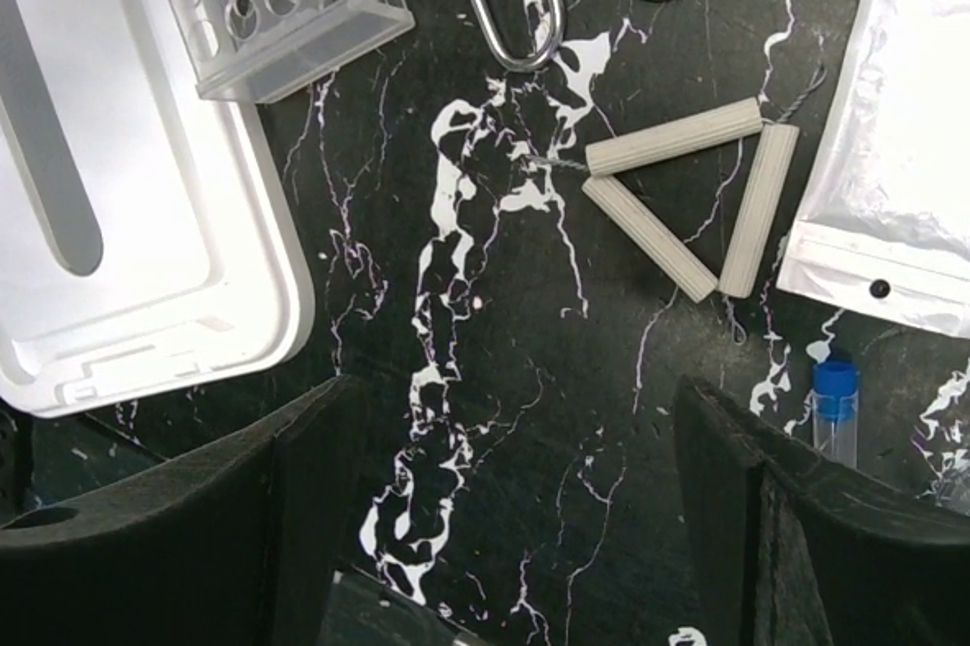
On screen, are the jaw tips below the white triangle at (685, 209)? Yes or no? Yes
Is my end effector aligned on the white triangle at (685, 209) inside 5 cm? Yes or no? No
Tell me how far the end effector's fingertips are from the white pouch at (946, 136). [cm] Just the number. 15
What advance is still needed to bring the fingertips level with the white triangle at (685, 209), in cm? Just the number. 9
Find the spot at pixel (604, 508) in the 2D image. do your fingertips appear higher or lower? Higher
